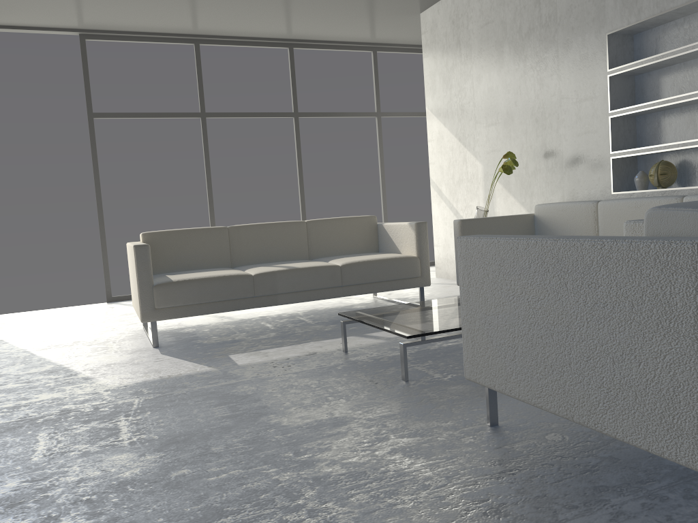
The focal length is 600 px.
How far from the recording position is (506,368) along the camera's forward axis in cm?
165

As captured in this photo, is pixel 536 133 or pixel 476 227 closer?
pixel 476 227

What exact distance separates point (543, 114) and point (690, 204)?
3.27 metres

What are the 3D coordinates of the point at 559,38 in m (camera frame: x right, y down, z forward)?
(1.42, -1.51, 4.08)

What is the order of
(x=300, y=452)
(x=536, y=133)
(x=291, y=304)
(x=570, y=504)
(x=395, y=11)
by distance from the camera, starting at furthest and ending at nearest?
1. (x=395, y=11)
2. (x=291, y=304)
3. (x=536, y=133)
4. (x=300, y=452)
5. (x=570, y=504)

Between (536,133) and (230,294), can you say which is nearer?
(230,294)

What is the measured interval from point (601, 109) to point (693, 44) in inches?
26.8

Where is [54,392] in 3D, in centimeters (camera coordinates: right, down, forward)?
(-128, 57, 262)

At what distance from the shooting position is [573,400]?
142 cm

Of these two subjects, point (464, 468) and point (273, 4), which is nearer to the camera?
point (464, 468)

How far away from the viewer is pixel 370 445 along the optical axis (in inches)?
70.3

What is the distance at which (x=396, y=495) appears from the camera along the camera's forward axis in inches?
57.5

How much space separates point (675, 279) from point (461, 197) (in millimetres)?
4271

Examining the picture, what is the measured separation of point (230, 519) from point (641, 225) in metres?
1.54

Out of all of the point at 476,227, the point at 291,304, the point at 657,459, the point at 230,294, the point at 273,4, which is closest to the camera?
the point at 657,459

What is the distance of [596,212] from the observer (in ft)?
11.9

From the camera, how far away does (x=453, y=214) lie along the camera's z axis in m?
5.48

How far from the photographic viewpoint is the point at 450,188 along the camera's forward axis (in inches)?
216

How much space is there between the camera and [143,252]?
11.1 ft

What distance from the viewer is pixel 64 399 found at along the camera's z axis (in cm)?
251

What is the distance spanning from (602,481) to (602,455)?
0.52 ft

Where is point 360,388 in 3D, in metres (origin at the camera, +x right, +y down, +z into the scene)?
(0.05, 0.50, 2.36)

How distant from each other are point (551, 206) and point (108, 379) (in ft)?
9.38
